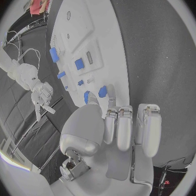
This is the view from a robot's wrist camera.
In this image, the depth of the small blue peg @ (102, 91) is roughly 14.1cm.
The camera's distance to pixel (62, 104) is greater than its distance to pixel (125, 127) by 99.7cm.
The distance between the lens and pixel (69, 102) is 52.1cm.
